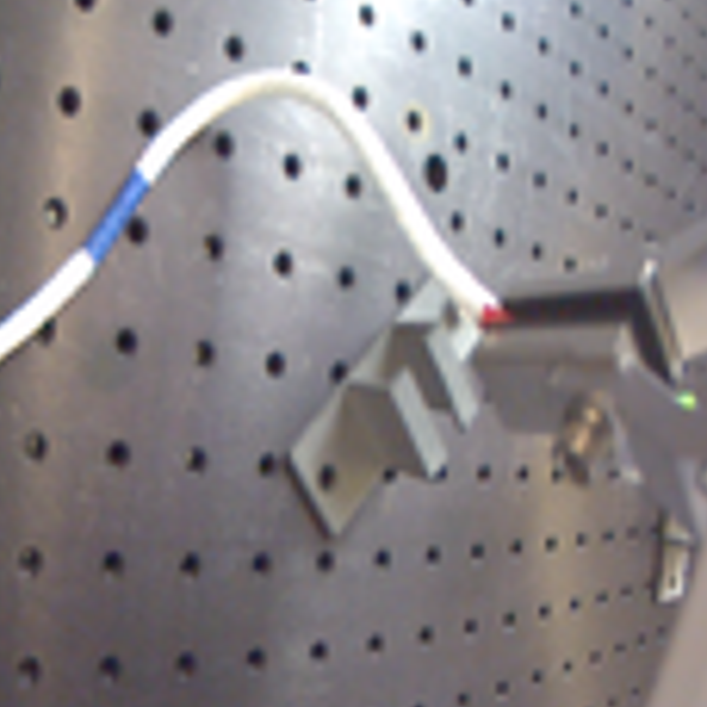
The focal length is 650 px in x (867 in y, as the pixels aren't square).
Operator: Camera-wise, the surface at (77,170) or the fixture at (393,431), which is closer?
Robot: The surface at (77,170)
Operator: what is distance of the surface at (511,499) to the camera
Robot: 27.2 cm
Operator: How far away does the surface at (282,573) sit from the point where this was shot?
Robot: 21.1 cm
